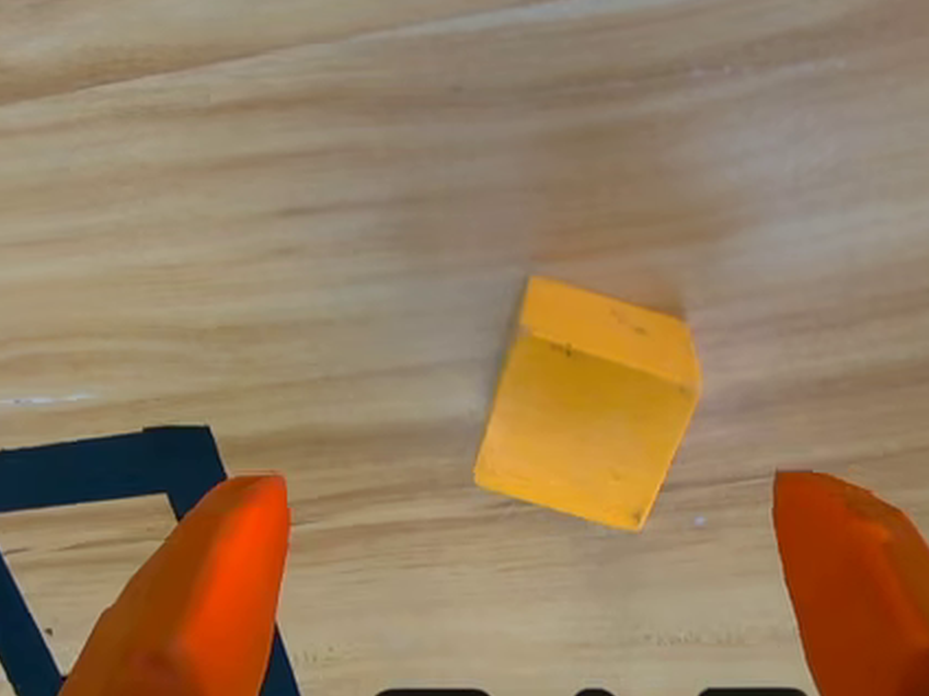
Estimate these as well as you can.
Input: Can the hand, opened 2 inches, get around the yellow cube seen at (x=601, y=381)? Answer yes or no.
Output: Yes.
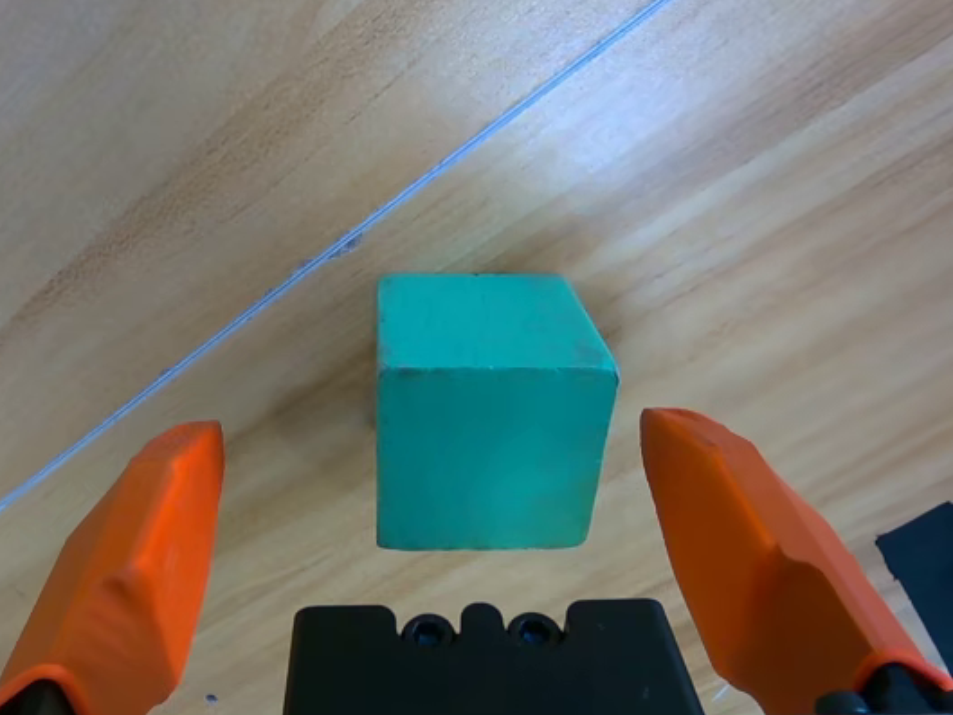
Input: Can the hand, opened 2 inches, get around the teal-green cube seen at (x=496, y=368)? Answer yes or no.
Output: Yes.
